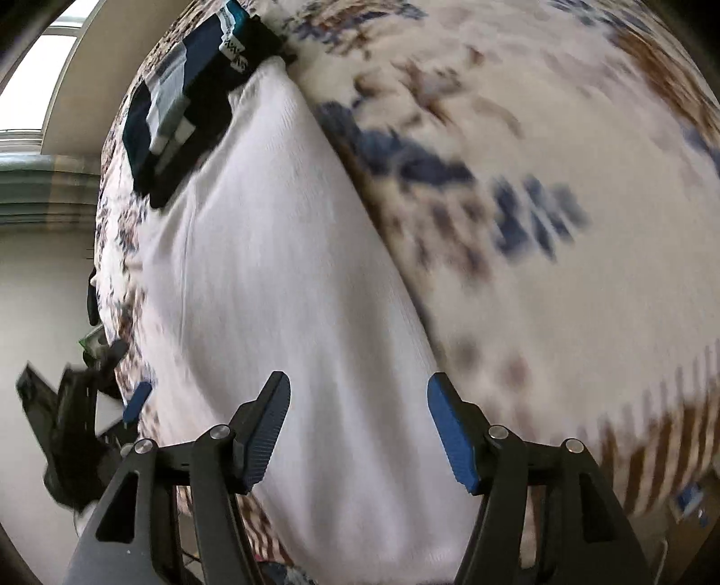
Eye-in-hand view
Q: Answer this for the image: point (329, 177) closer to the camera than point (525, 210)? Yes or no?
A: No
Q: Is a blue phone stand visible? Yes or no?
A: No
Q: what depth is the patterned blanket seen at (540, 180) at
(Unit: inches)
Answer "not visible" if you can't see it.
A: 5.6
